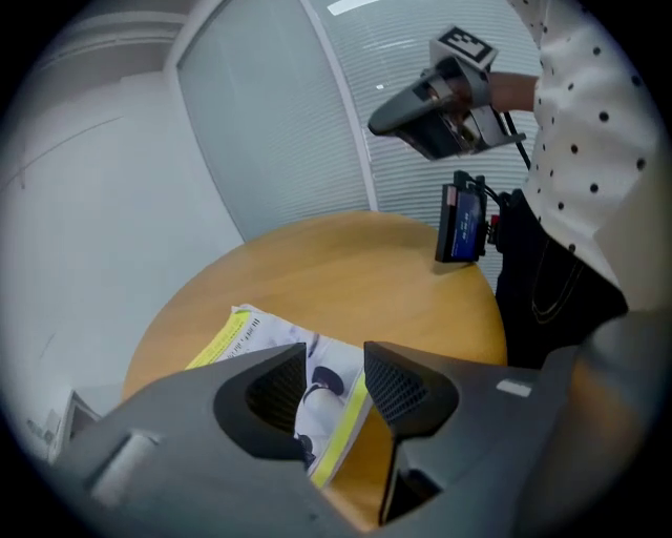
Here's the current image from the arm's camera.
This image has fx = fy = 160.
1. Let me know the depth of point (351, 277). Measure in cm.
26.9 cm
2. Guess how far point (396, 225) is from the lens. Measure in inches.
14.9 in
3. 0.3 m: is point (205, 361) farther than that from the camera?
no
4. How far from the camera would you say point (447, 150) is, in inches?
6.8 in
